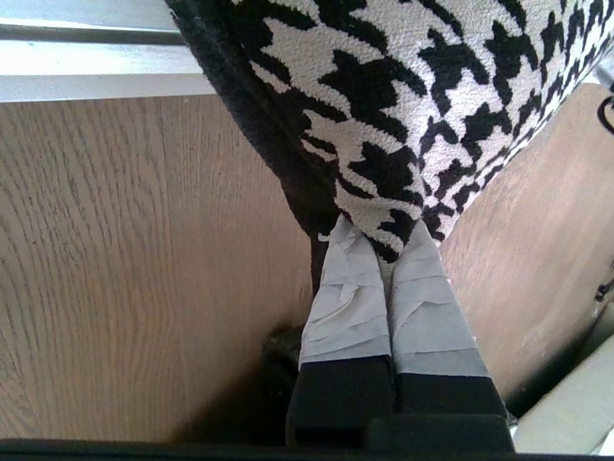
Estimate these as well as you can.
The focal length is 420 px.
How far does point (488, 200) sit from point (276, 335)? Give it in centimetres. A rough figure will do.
About 46 cm, straight-line.

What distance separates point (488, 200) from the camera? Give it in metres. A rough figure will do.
Looks like 0.73 m.

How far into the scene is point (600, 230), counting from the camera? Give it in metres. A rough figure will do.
It's 1.27 m away.

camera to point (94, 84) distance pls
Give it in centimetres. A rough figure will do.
The depth is 23 cm.

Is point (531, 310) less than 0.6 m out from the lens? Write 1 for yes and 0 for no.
0

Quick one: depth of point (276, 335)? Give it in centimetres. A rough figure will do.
About 52 cm.

